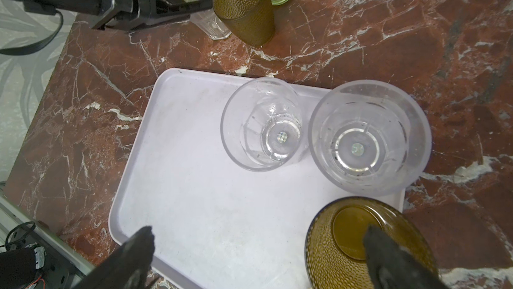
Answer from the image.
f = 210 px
**Question:** Quick check: fingertips to the tray at 230,218, along the approach axis, how far, in cm?
**Answer:** 13.1 cm

**Question:** Which way to the tray at 230,218 from the tool tip, left or right?
**Answer:** Left

